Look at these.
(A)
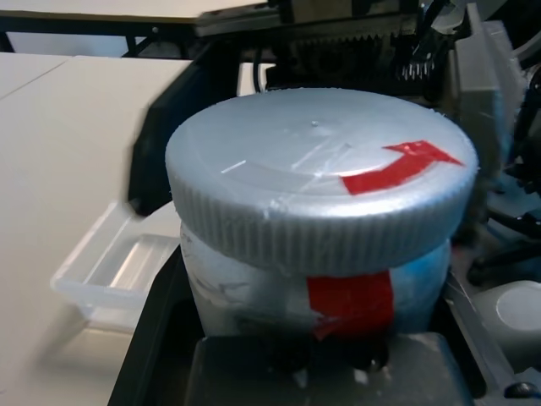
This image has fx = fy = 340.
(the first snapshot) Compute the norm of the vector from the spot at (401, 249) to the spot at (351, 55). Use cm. As the crow flies, the spot at (401, 249) to the spot at (351, 55) is 10.5 centimetres.
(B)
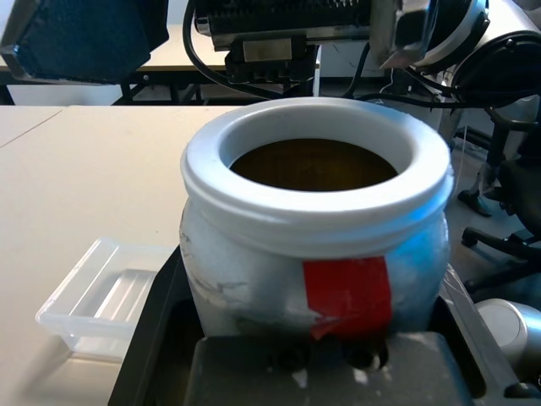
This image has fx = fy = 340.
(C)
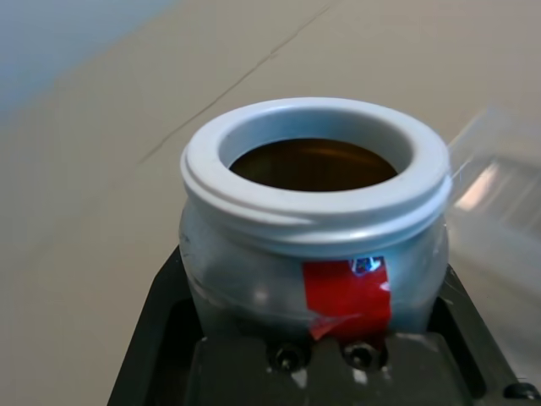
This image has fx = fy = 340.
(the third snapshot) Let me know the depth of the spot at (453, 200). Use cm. By my estimate, the spot at (453, 200) is 23.2 centimetres from the camera.
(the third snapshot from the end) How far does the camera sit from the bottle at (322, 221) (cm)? The depth of the bottle at (322, 221) is 5.1 centimetres.
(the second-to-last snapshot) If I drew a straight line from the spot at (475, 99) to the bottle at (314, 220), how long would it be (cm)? The real-world distance between the spot at (475, 99) and the bottle at (314, 220) is approximately 27.8 centimetres.
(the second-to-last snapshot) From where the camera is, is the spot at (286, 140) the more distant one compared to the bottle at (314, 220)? Yes
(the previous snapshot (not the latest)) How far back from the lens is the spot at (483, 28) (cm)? The distance from the camera to the spot at (483, 28) is 24.4 centimetres.
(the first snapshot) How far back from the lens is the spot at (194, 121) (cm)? Relative to the camera, the spot at (194, 121) sits at a depth of 7.7 centimetres.
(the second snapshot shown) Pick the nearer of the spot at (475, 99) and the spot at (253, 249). Looking at the spot at (475, 99) and the spot at (253, 249), what sits nearer the lens is the spot at (253, 249).
